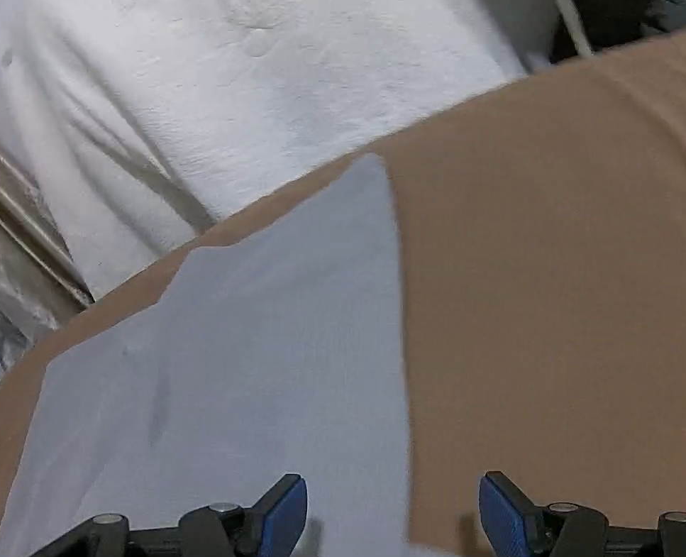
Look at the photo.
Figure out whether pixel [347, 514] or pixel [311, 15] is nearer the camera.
pixel [347, 514]
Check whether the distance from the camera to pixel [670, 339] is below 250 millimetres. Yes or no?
yes
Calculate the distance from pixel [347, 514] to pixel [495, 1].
751 millimetres
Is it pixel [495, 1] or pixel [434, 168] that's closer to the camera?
pixel [434, 168]
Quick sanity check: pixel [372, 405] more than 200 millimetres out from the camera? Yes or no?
yes
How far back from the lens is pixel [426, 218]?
358 millimetres
